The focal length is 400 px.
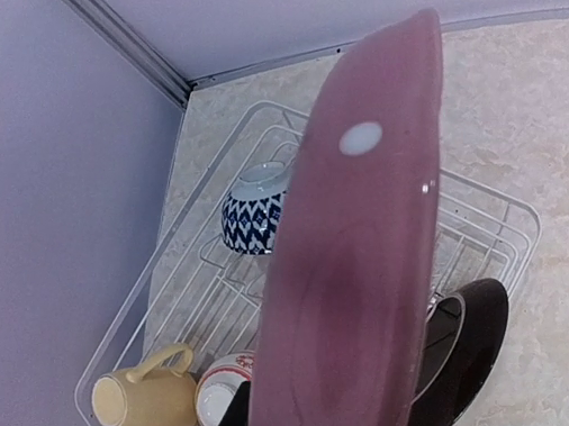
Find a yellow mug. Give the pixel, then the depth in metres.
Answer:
(141,400), 0.343 metres

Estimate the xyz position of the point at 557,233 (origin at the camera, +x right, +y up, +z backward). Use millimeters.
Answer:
(274, -23, -335)

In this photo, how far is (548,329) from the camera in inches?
12.14

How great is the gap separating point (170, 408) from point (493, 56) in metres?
0.560

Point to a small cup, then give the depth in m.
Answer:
[219, 395], 0.341 m

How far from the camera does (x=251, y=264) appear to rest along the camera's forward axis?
0.477 metres

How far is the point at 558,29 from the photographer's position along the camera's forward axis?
15.79 inches

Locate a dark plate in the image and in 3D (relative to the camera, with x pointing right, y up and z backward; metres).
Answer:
[472,344], at (0.120, -0.085, -0.225)

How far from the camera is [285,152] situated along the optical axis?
20.33 inches

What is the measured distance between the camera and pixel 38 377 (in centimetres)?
40.1

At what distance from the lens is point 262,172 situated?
37.8 centimetres

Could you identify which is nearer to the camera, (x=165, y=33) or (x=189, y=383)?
(x=189, y=383)

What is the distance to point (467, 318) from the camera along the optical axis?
24.2 centimetres

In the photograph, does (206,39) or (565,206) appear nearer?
(565,206)

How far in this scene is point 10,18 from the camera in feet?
1.289

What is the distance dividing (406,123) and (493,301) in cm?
22.8

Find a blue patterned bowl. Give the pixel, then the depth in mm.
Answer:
(255,215), 355 mm

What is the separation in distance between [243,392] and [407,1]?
54.2 cm

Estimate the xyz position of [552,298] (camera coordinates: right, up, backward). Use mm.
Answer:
(257, -85, -317)

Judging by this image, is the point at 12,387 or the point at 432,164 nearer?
the point at 432,164

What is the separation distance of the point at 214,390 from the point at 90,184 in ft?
1.111
